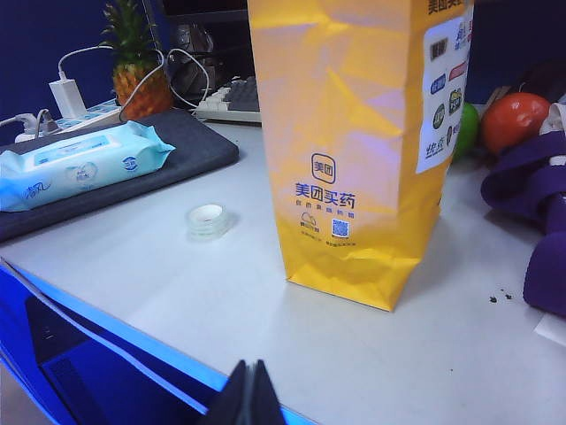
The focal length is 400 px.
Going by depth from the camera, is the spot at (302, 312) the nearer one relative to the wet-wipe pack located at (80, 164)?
Yes.
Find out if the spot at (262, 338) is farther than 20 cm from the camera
Yes.
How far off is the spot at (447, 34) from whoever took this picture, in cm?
The camera is 22.1 cm from the spot at (447, 34).
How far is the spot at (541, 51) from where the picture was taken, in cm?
It's about 58.7 cm away.
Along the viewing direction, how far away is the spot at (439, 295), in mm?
I'd say 315 mm.
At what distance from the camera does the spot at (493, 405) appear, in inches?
The spot at (493, 405) sits about 9.2 in away.
